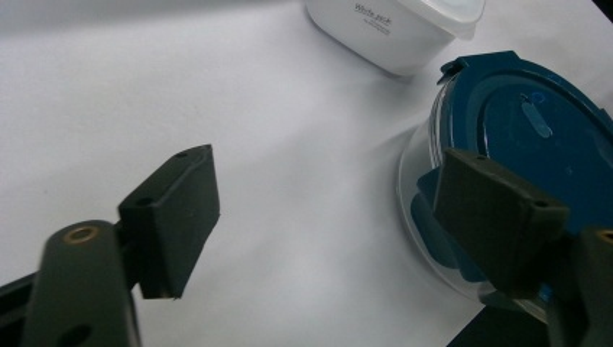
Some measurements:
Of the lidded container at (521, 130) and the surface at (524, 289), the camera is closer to the surface at (524, 289).
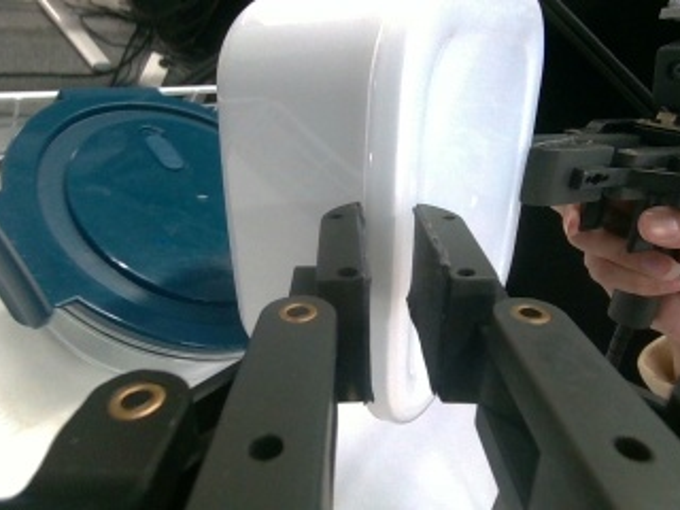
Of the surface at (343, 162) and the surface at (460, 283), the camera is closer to the surface at (460, 283).
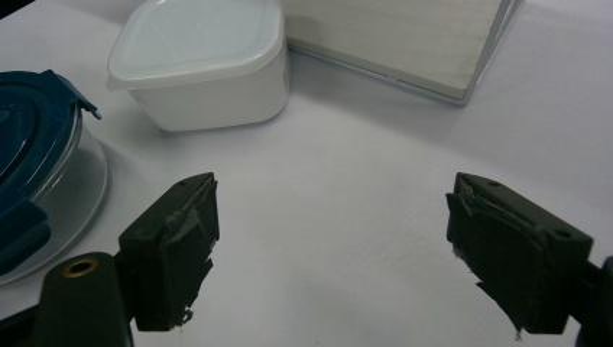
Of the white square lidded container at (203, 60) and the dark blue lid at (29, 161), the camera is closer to the dark blue lid.
